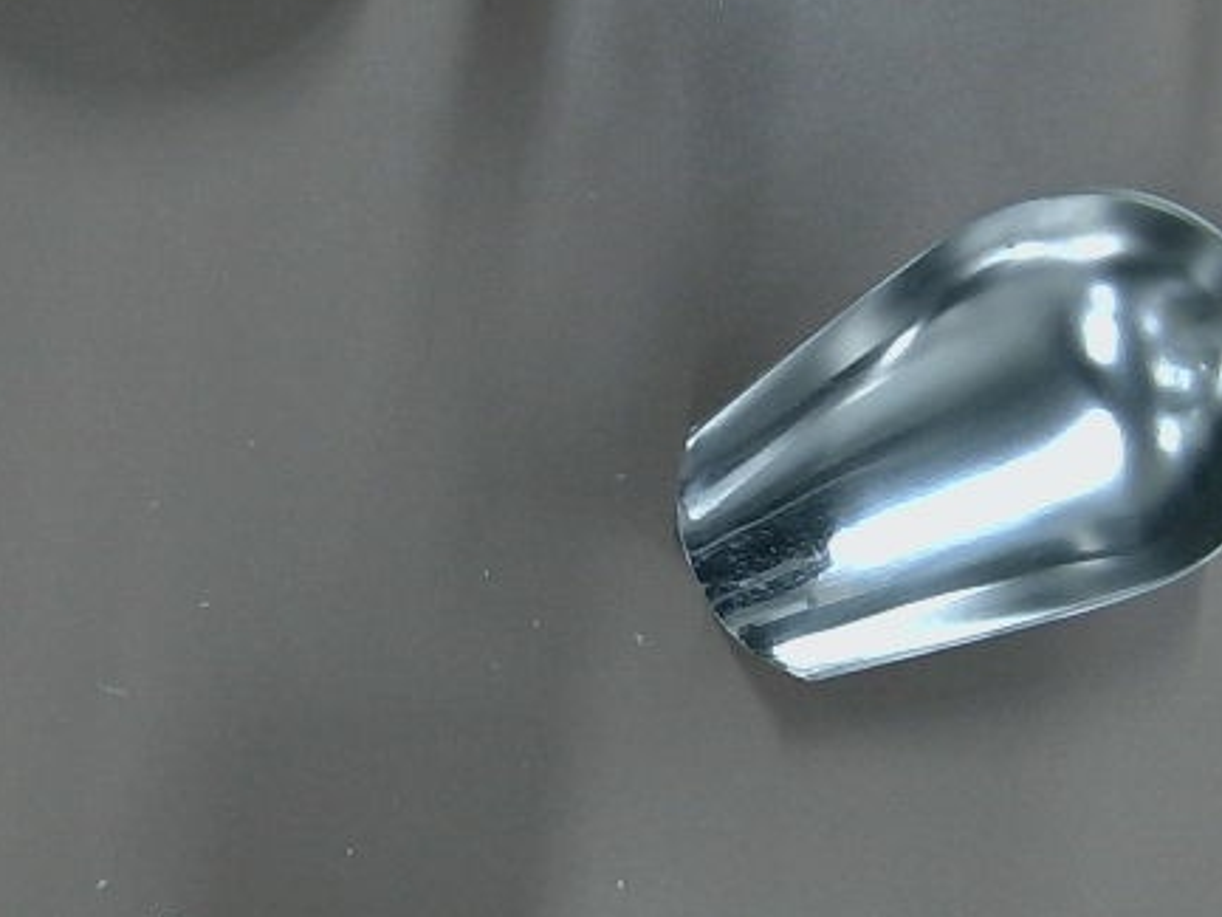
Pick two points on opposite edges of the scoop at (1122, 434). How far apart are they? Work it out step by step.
Physical size ≈ 9.7 cm
Opposite edges: (1060, 198), (1162, 582)
Apparent size = √((1162 - 1060)² + (582 - 198)²) = 397 px
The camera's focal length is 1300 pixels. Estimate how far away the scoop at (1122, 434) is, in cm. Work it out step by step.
Distance = focal length × physical size / apparent size = 1300 × 9.7 / 397 = 31.8 cm
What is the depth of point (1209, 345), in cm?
31.4
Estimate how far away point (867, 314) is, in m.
0.333
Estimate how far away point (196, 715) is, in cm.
34.6
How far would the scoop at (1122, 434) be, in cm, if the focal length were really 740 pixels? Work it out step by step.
Distance = focal length × physical size / apparent size = 740 × 9.7 / 397 = 18.1 cm
